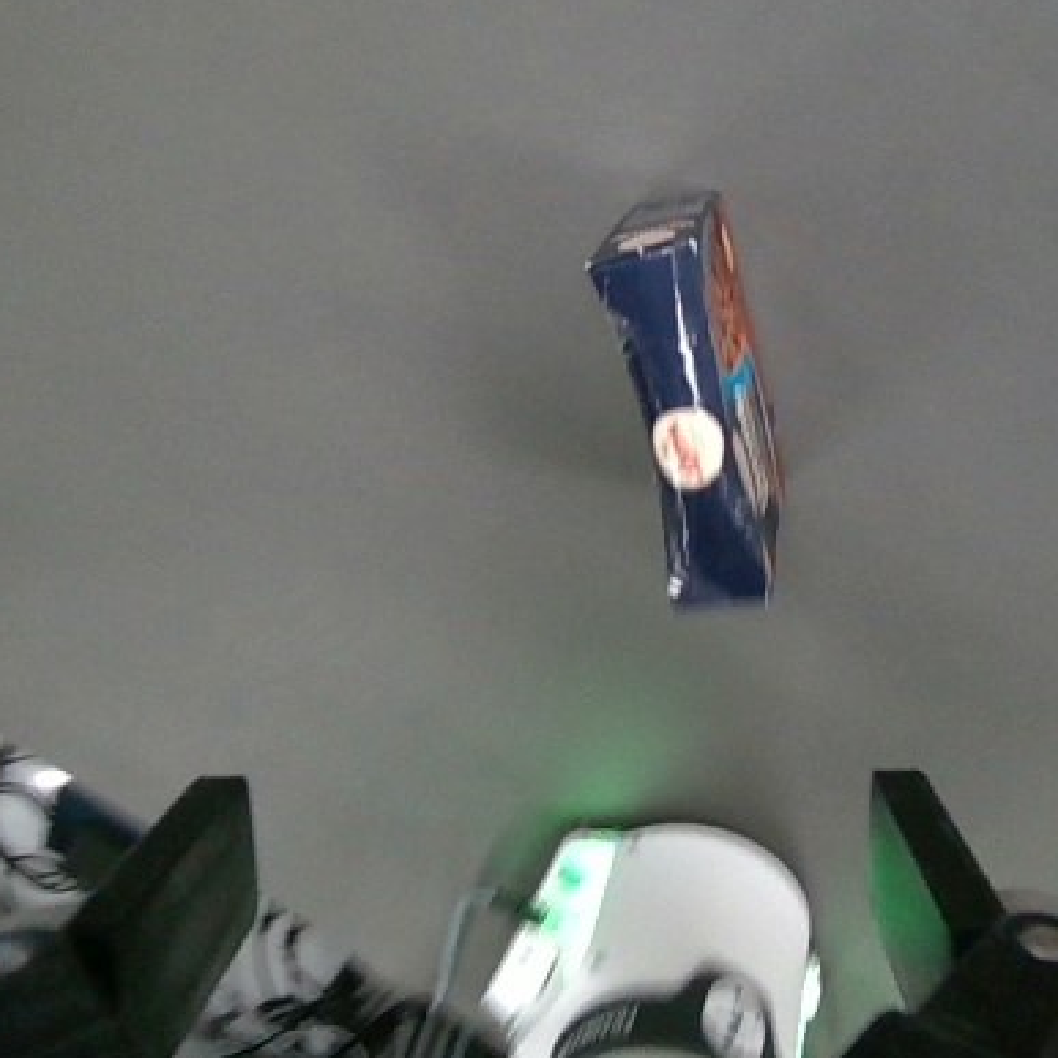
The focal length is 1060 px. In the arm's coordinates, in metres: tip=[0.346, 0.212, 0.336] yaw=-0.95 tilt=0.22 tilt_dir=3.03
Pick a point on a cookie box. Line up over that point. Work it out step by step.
Cookie box: at (693, 400)
Where the gripper would land: (681, 390)
Gap right in the picture ≈ 0.003 m
Gap up in the picture ≈ -0.004 m
Picture right, in the arm's axes = (cos(yaw), sin(yaw)) = (cos(-0.95), sin(-0.95)) = (0.582, -0.813)
Picture up, in the arm's axes = (-sin(yaw), cos(yaw)) = (0.813, 0.582)
Move = gap right × picture right + gap up × picture up = 0.003 × (0.582, -0.813) + (-0.004) × (0.813, 0.582) = (-0.002, -0.005) m
Target = tip + move = (0.346, 0.212) + (-0.002, -0.005) = (0.344, 0.207) m
Distance to move = √((-0.002)² + (-0.005)²) = 0.005 m
Lined up before moving (within 0.02 m)? 0.005 < 0.02, so yes
